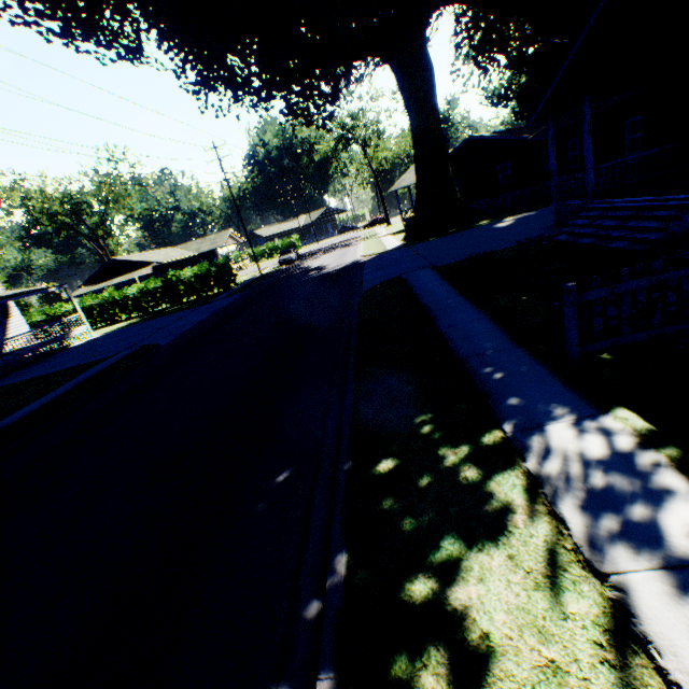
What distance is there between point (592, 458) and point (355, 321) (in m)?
7.47

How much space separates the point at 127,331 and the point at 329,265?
51.6 ft

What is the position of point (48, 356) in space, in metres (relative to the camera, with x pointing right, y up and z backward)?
(-20.61, -0.86, -24.03)

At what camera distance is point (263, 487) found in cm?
468

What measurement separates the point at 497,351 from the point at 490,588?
422cm

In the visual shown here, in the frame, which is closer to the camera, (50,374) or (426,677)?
(426,677)

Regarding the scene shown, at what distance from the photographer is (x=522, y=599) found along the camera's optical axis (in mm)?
2520

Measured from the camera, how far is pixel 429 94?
2416cm

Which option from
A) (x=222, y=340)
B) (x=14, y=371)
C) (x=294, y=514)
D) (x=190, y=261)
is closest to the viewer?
(x=294, y=514)

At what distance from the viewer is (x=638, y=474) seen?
125 inches

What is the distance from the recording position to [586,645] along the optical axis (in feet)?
7.18

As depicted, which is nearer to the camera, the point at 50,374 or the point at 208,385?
the point at 208,385

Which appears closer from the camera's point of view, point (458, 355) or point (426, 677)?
point (426, 677)

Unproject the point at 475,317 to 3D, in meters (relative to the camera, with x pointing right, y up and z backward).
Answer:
(3.03, 0.64, -7.98)

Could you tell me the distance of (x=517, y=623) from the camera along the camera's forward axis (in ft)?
7.85

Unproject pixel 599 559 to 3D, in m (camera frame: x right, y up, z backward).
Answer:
(1.94, -1.64, -2.63)

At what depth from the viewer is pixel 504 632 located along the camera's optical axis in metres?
2.37

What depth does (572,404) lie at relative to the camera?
4.31 meters

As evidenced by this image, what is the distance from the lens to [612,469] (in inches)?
130

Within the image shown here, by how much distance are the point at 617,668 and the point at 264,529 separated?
3212 millimetres

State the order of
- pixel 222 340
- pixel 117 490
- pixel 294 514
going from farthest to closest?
pixel 222 340
pixel 117 490
pixel 294 514

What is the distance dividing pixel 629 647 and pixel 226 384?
8.20 metres

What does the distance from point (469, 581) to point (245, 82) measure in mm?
28130
